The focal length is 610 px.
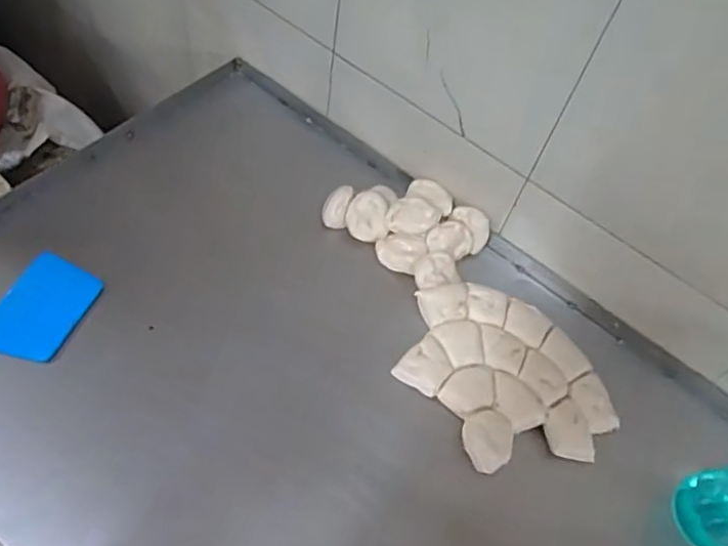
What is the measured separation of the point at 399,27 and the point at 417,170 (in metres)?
0.19

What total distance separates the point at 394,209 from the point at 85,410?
0.42 m

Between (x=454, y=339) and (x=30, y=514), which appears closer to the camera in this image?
(x=30, y=514)

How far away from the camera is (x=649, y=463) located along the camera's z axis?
0.73 metres

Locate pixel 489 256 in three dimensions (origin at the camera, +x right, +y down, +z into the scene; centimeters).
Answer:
(16.4, -2.1, 80.3)

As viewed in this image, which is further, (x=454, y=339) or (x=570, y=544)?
(x=454, y=339)

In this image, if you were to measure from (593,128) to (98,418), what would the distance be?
0.58m

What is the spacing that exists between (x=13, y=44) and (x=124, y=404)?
42.68 inches

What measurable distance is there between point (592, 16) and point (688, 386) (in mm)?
442

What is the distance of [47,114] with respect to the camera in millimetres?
906

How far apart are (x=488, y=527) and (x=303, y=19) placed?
2.057 feet

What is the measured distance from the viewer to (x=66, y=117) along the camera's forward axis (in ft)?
3.08

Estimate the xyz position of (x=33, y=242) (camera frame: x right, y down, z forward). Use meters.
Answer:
(-0.394, -0.037, 0.726)

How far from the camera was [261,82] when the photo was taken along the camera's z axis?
92.0 cm

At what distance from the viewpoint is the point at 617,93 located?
56.7cm

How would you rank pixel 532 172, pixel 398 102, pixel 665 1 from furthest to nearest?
pixel 398 102 → pixel 532 172 → pixel 665 1

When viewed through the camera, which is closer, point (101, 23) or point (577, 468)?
point (577, 468)

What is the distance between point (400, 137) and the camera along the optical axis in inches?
31.52

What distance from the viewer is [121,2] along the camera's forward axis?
106.1 cm

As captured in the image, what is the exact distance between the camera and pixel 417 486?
2.079 feet

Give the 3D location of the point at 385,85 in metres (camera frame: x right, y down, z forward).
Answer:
(0.027, -0.234, 0.767)

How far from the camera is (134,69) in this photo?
3.747 feet

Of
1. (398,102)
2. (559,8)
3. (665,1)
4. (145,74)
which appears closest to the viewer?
(665,1)
